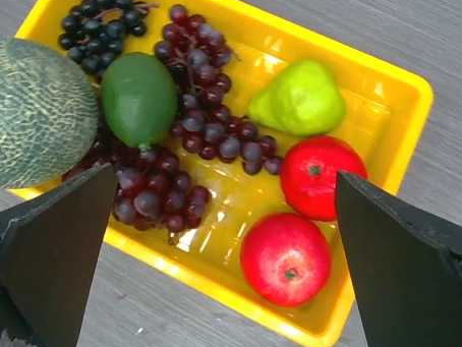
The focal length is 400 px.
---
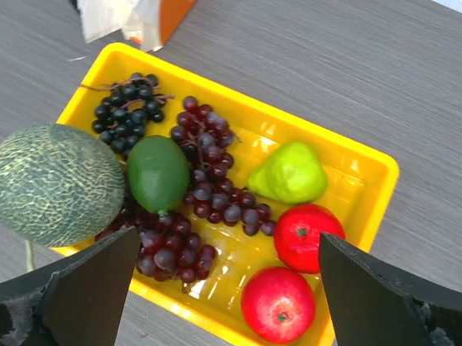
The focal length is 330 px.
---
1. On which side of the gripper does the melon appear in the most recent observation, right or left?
left
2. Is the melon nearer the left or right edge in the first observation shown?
left
